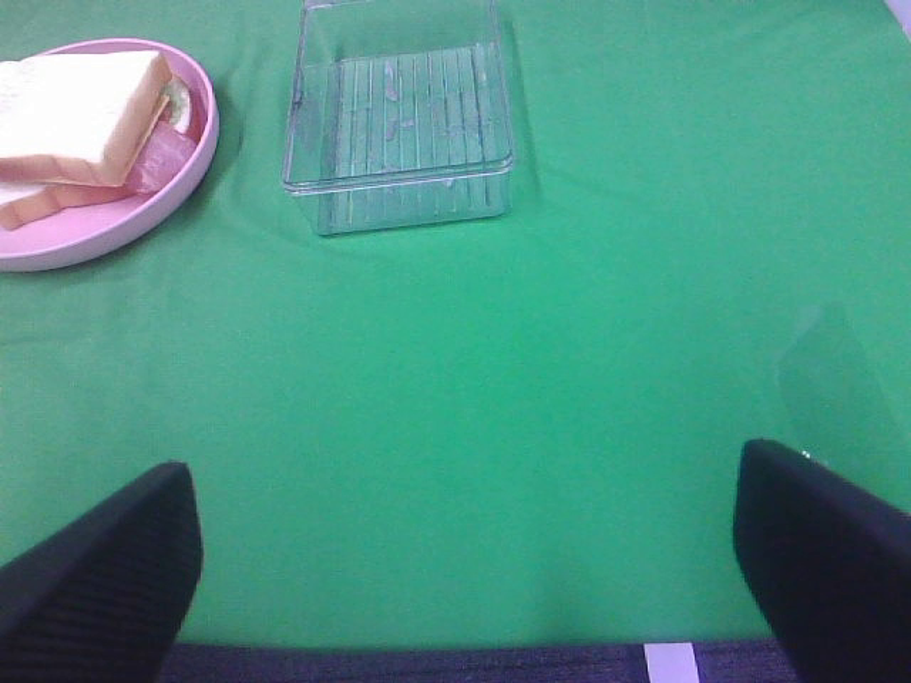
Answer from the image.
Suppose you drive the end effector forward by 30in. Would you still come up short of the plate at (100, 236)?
no
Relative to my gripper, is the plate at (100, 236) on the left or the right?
left
